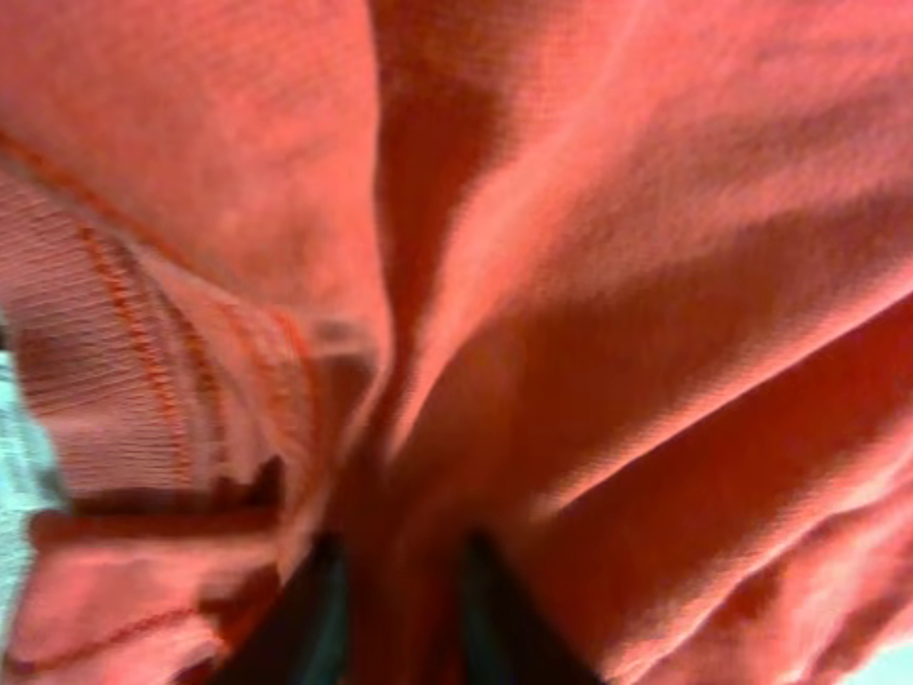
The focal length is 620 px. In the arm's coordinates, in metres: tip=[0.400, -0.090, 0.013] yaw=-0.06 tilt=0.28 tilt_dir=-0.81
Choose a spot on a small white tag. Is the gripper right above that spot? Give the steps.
Small white tag: pixel (12, 440)
Spot straight below the gripper: (397, 537)
Offset right in the image ≈ -0.056 m
Offset up in the image ≈ 0.017 m
Image right, in the arm's axes = (cos(yaw), sin(yaw)) = (cos(-0.06), sin(-0.06)) = (0.998, -0.060)
Image up, in the arm's axes = (-sin(yaw), cos(yaw)) = (0.060, 0.998)
Move = offset right · image right + offset up · image up = -0.056 · (0.998, -0.060) + 0.017 · (0.060, 0.998) = (-0.055, 0.020) m
New position = tip + move = (0.400, -0.090) + (-0.055, 0.020) = (0.345, -0.070) m
Distance to move = √((-0.055)² + 0.020²) = 0.059 m
Lined up (within 0.02 m)? 0.059 ≥ 0.02, so no
